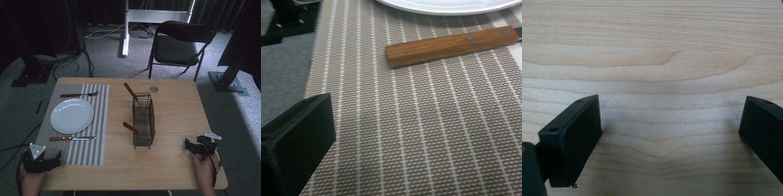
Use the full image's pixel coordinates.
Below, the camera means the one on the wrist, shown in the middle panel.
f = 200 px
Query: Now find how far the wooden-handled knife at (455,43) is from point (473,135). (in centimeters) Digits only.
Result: 6.6
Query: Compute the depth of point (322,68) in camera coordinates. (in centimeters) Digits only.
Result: 15.8
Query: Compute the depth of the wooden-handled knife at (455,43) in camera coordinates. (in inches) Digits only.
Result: 5.4
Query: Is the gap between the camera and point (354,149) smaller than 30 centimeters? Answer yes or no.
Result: yes
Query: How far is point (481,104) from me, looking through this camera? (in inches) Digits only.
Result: 4.7
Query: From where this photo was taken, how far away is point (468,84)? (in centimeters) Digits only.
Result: 12.8
